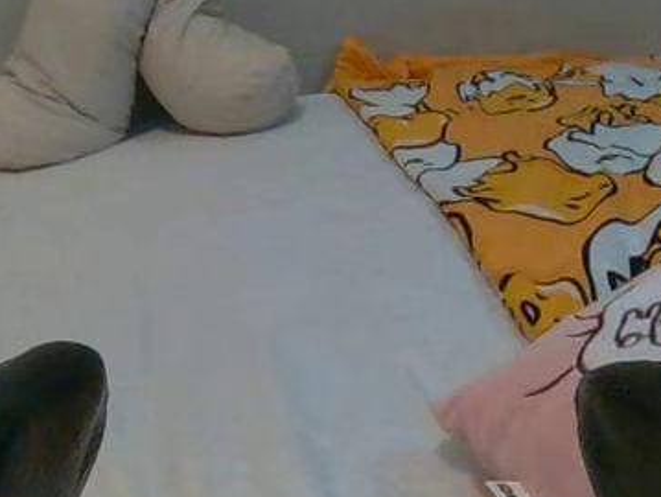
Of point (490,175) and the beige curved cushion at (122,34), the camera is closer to point (490,175).
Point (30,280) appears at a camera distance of 25.3 inches.
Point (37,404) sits 3.2 inches from the camera.
